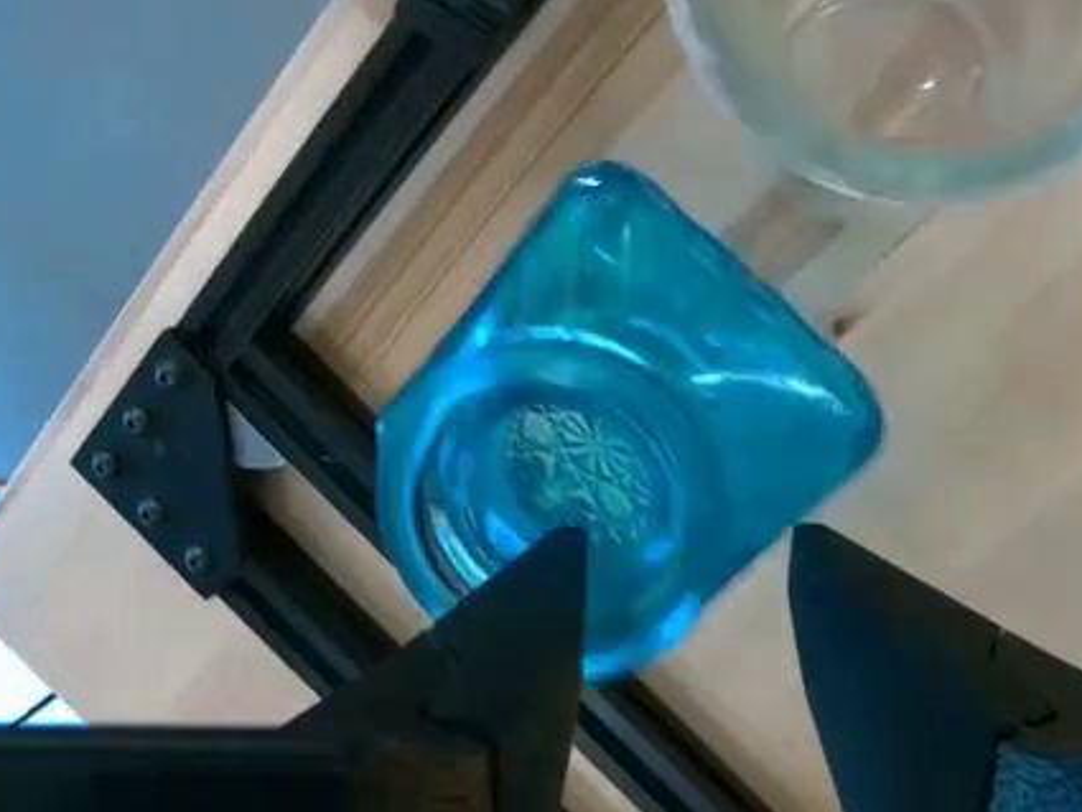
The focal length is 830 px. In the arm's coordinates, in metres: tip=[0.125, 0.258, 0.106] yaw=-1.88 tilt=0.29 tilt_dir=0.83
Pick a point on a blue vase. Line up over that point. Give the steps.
Blue vase: at (619, 451)
Spot straight below the gripper: (721, 521)
Gap right in the picture ≈ -0.015 m
Gap up in the picture ≈ 0.011 m
Picture right, in the arm's axes = (cos(yaw), sin(yaw)) = (cos(-1.88), sin(-1.88)) = (-0.304, -0.953)
Picture up, in the arm's axes = (-sin(yaw), cos(yaw)) = (0.953, -0.304)
Move = gap right * picture right + gap up * picture up = -0.015 * (-0.304, -0.953) + 0.011 * (0.953, -0.304) = (0.015, 0.011) m
New position = tip + move = (0.125, 0.258) + (0.015, 0.011) = (0.140, 0.269) m
Distance to move = sqrt(0.015^2 + 0.011^2) = 0.019 m
Lined up before moving (within 0.02 m)? 0.019 < 0.02, so yes
